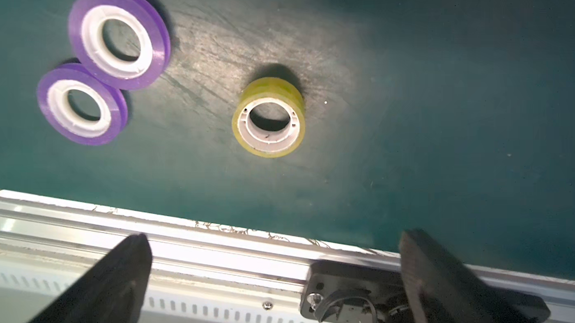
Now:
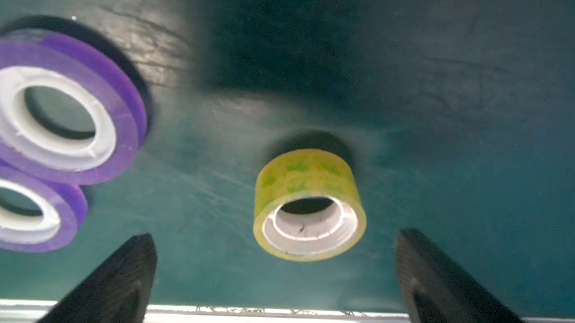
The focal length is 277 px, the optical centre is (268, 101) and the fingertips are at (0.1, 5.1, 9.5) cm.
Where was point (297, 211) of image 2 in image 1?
[264, 127]
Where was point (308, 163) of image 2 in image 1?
[269, 83]
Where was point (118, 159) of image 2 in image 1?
[152, 71]
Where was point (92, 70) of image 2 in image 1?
[144, 11]
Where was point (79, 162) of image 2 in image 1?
[128, 74]
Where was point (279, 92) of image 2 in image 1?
[252, 35]
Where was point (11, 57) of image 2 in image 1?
out of view
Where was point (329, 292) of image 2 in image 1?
[295, 220]
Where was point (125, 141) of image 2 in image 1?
[157, 58]
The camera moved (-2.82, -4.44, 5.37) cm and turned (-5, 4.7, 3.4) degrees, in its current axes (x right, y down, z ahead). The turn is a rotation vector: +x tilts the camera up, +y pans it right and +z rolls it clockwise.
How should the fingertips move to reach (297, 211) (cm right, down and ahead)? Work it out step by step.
Match in image 1: (264, 127)
Lens distortion: small
Without the rotation = (264, 127) rotated by (5, -4.7, -3.4) degrees = (242, 104)
Parallax in y = 104 - 211 = -107 px
Pixels from centre = 104 - 101 = 3 px
Depth = (focal length * move down - pixels from centre * move ahead) / parallax = (277 * (-4.44) - 3 * 5.37) / (-107) = (-1229.88 - 16.11) / (-107) = -1245.99 / (-107) = 11.6 cm
Right of the camera ≈ 1.2 cm
Down from the camera ≈ 4.3 cm
From the fingertips = (right, down, depth) - fingertips = (1.2, 4.3, 11.6) - (0.1, 5.1, 9.5) = (1.1, -0.8, 2.1) cm
Between the fingers? no
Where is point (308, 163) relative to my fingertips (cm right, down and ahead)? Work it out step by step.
Match in image 1: (269, 83)
Lens distortion: small
Without the rotation = (269, 83) rotated by (5, -4.7, -3.4) degrees = (244, 59)
Parallax in y = 59 - 163 = -104 px
Pixels from centre = 59 - 101 = -42 px
Depth = (focal length * move down - pixels from centre * move ahead) / parallax = (277 * (-4.44) - (-42) * 5.37) / (-104) = (-1229.88 - (-225.54)) / (-104) = -1004.34 / (-104) = 9.7 cm
Right of the camera ≈ 1.4 cm
Down from the camera ≈ 2.0 cm
From the fingertips = (right, down, depth) - fingertips = (1.4, 2.0, 9.7) - (0.1, 5.1, 9.5) = (1.3, -3.1, 0.2) cm
Between the fingers? no
